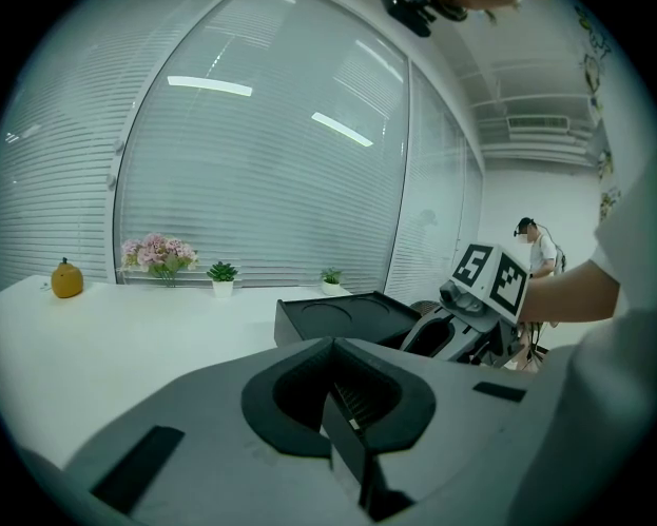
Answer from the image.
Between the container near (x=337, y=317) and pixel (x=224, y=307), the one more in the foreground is the container near (x=337, y=317).
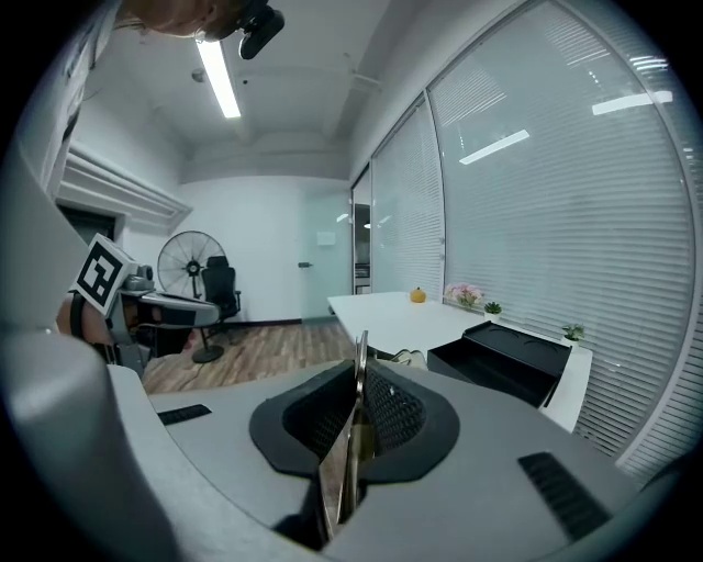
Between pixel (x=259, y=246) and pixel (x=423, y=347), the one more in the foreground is pixel (x=423, y=347).
